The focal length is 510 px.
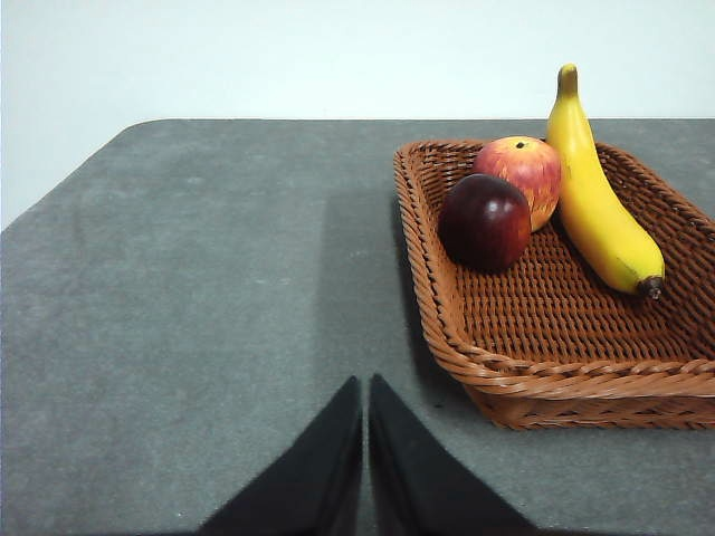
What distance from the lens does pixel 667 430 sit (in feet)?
0.848

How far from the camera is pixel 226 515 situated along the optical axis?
0.231ft

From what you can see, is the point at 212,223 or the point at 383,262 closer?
the point at 383,262

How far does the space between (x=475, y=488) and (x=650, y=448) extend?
0.724 feet

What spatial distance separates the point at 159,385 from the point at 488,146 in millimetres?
286

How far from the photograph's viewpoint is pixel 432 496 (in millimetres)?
73

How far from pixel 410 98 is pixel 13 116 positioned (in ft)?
1.739

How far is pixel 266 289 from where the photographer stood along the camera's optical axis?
35.8 centimetres

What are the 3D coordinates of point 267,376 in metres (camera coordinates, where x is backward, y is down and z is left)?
(-0.286, 0.061, 0.055)

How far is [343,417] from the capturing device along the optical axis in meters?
0.099

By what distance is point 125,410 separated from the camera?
0.265m

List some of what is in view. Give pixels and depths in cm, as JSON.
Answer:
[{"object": "red apple", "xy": [522, 173], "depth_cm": 36.7}, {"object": "dark red-purple fruit", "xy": [486, 221], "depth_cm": 33.1}, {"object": "banana", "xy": [594, 194], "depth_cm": 37.1}]

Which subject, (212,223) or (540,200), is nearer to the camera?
(540,200)

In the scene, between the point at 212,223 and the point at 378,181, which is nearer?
the point at 212,223

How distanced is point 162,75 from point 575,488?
0.658 meters

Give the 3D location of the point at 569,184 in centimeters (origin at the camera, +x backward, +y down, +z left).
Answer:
(-38.6, -6.4, -15.4)

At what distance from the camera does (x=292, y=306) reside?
34.2cm

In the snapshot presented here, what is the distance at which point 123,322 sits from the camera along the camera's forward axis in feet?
1.070
